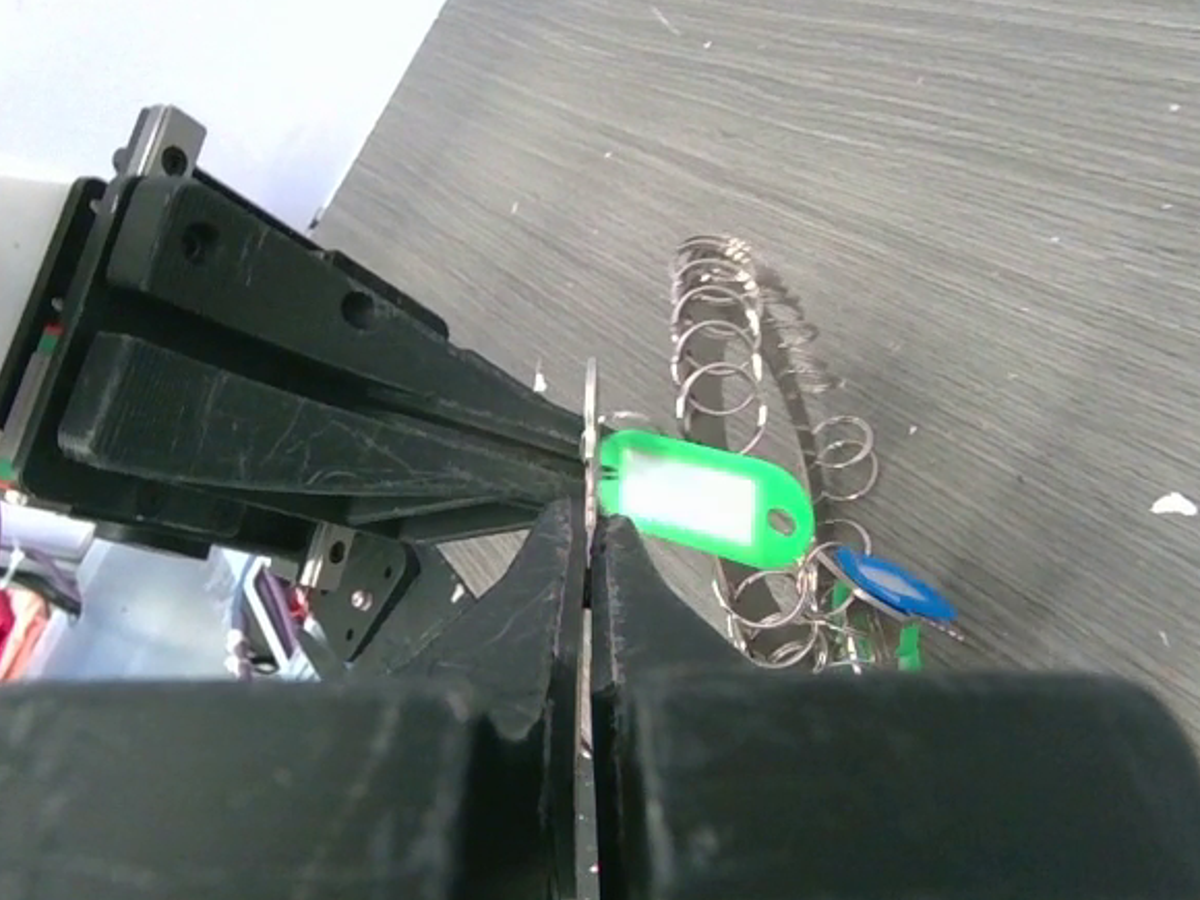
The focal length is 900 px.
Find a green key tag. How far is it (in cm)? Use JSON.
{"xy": [706, 497], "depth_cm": 18.1}
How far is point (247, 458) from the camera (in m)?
0.165
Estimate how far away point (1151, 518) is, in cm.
25.1
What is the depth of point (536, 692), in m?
0.074
